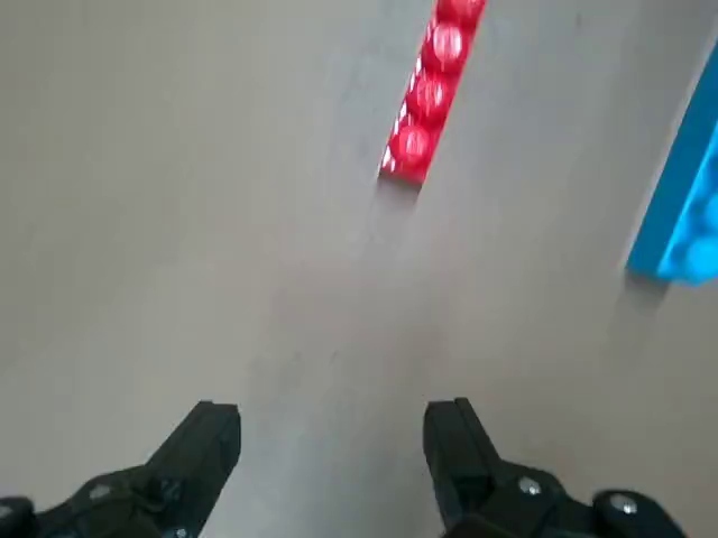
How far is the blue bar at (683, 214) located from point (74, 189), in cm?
My estimate is 42.9 cm.
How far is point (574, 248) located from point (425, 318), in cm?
My estimate is 12.4 cm.
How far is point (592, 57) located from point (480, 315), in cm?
My estimate is 20.5 cm.
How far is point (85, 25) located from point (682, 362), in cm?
My estimate is 51.1 cm.
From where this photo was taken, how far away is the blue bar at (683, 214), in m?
0.285 m or so.
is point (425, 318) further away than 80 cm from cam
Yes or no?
No.
